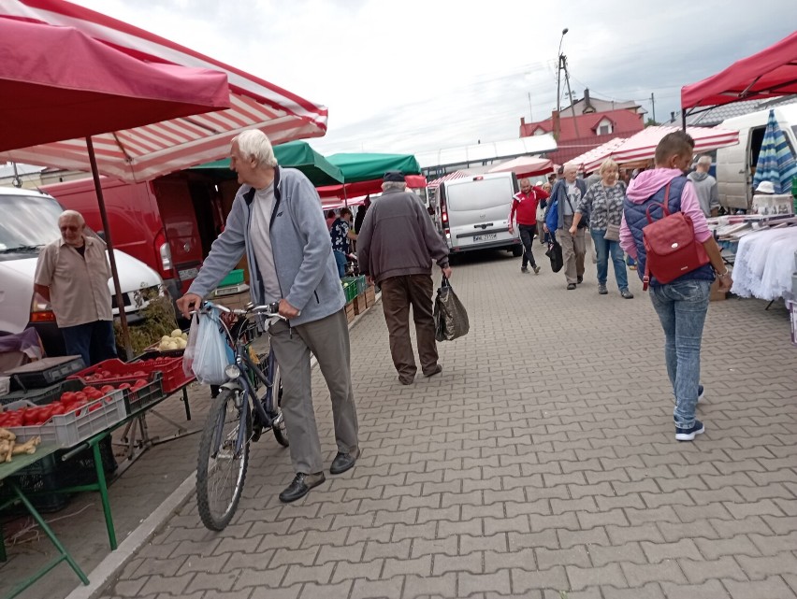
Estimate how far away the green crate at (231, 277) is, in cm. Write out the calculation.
Opposite edges: (219, 284), (244, 280)
True size ~ 33.3 cm
Size in the image = sqrt((244 - 219)**2 + (284 - 280)**2) = 25 px
Focal length ~ 650 px
Depth = focal length * true size / size in the image = 650 * 33.3 / 25 = 865.8 cm
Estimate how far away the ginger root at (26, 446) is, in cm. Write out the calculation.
Opposite edges: (12, 452), (40, 442)
True size ~ 14.2 cm
Size in the image = sqrt((40 - 12)**2 + (452 - 442)**2) = 30 px
Depth = focal length * true size / size in the image = 650 * 14.2 / 30 = 307.7 cm
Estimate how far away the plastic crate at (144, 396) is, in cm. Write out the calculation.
Opposite edges: (125, 404), (162, 383)
True size ~ 25.9 cm
Size in the image = sqrt((162 - 125)**2 + (404 - 383)**2) = 43 px
Depth = focal length * true size / size in the image = 650 * 25.9 / 43 = 391.5 cm
